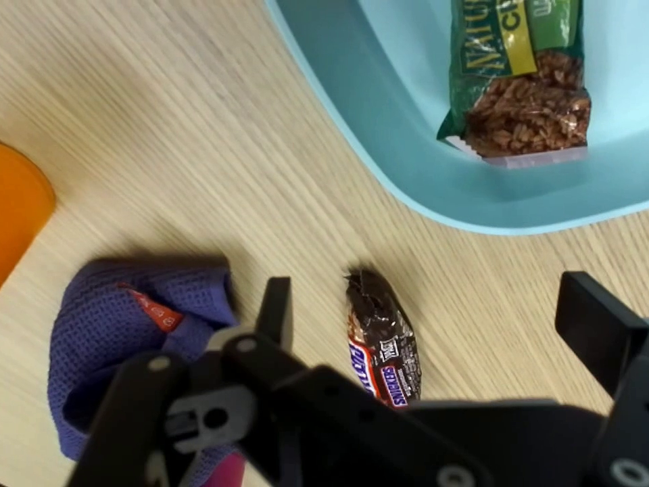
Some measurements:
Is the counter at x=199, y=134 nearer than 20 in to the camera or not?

Yes.

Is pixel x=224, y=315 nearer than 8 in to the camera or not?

No.

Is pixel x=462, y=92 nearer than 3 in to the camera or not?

No.

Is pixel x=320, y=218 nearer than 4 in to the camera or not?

No.

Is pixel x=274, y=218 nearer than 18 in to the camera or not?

Yes.

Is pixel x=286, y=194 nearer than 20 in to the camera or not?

Yes.

